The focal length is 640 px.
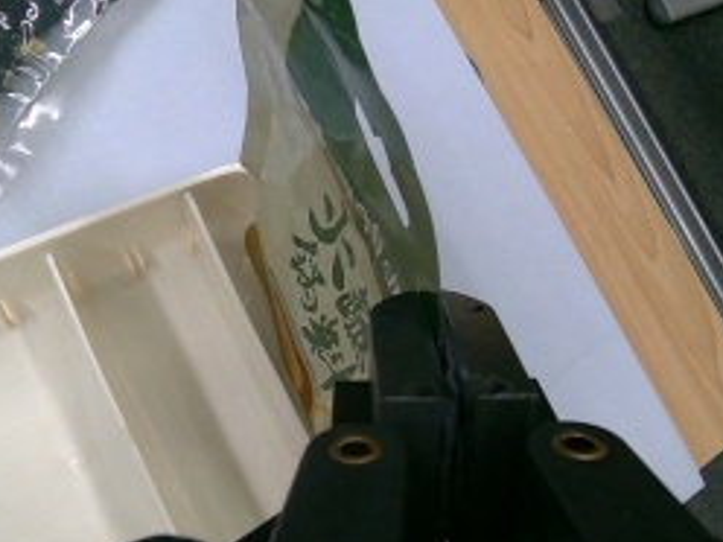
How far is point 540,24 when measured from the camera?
37.1 centimetres

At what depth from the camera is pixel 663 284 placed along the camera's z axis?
352mm

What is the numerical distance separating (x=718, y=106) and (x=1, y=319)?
4.584 feet

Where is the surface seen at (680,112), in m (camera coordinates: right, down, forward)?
(0.633, -0.314, 1.253)

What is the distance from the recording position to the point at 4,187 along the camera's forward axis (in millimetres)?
255

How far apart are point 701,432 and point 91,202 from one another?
32.8 centimetres

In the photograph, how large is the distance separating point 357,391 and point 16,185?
226 millimetres

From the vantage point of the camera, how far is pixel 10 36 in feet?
0.83

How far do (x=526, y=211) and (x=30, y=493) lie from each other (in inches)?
9.85

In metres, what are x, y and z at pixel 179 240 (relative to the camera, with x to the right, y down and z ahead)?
(-0.074, -0.012, 0.259)

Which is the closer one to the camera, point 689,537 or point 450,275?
point 689,537

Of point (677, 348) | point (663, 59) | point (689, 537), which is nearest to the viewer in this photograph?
point (689, 537)

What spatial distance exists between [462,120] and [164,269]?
162mm

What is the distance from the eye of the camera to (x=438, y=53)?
0.33m

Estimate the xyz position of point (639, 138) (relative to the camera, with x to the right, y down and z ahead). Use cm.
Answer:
(53.4, -25.4, 121.5)

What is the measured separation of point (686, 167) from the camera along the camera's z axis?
4.035 feet

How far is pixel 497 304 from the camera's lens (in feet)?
1.00

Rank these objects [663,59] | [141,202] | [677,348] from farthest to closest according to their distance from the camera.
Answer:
[663,59]
[677,348]
[141,202]

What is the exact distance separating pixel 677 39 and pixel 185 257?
1.33m

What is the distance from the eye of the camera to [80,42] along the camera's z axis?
0.872 ft

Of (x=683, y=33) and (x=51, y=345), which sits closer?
(x=51, y=345)

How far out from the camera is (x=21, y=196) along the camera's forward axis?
0.26 m

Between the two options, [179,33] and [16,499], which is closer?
[16,499]
